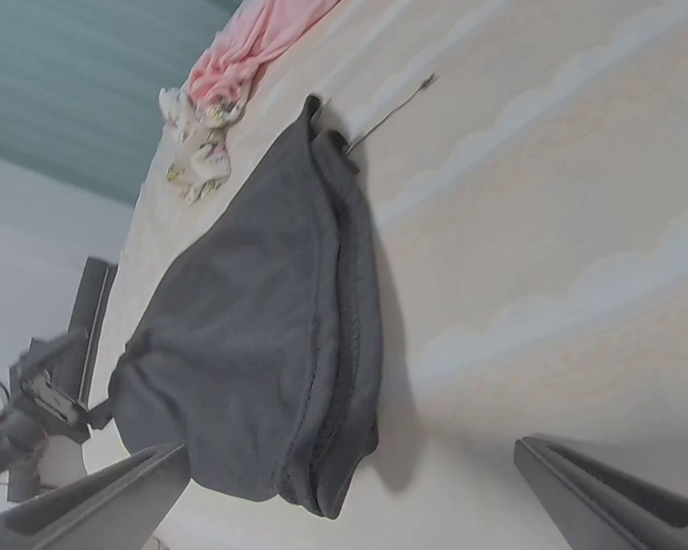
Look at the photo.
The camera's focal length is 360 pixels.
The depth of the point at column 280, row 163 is 22.1 centimeters.
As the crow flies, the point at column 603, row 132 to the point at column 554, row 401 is 8.7 centimeters.
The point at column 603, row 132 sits 9.7 centimeters from the camera.
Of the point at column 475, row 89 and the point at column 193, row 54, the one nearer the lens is the point at column 475, row 89.
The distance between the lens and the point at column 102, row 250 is 216.9 centimeters.
